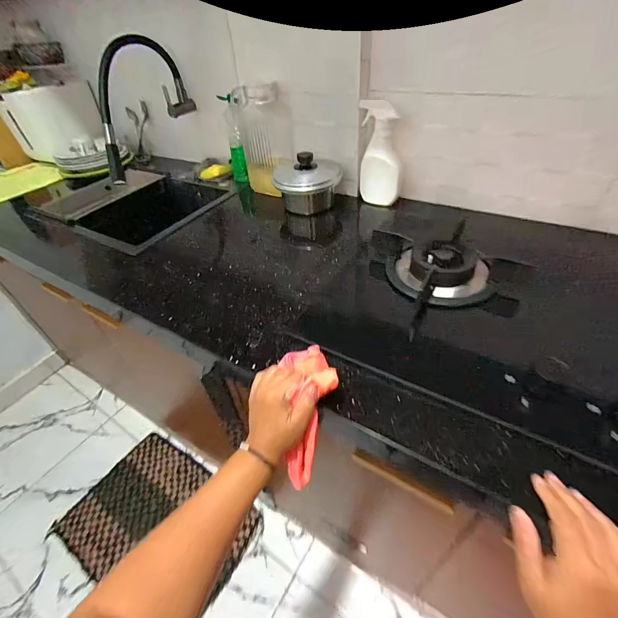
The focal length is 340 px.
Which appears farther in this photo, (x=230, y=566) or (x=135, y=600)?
(x=230, y=566)

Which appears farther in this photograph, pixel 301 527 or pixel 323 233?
pixel 301 527

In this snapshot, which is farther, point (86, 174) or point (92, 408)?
point (92, 408)

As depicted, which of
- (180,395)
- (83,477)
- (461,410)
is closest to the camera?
(461,410)

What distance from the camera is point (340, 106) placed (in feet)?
2.744

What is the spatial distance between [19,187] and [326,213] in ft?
3.339

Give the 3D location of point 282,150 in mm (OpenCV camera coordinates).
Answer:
(-67, -405, 857)

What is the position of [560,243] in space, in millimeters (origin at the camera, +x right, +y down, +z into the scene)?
(549, -143, 731)

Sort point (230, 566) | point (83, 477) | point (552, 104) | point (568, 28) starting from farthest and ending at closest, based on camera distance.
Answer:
point (83, 477)
point (230, 566)
point (552, 104)
point (568, 28)

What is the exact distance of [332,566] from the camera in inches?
40.43

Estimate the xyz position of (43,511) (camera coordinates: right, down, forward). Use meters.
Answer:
(-0.944, 0.720, 1.190)

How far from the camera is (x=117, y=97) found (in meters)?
1.099

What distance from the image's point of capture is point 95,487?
123.4 cm

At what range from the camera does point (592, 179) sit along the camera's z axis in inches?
25.76

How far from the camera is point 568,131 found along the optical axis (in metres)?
0.656

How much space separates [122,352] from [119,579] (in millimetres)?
1575

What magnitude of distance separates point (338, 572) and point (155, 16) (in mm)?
1757

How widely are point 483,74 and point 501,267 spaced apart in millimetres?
444

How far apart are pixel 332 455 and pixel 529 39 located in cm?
119.3

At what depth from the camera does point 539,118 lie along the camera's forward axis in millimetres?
681

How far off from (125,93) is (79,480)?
141.3 centimetres

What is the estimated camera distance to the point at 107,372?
1.654 meters

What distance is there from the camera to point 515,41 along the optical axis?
64.9 cm
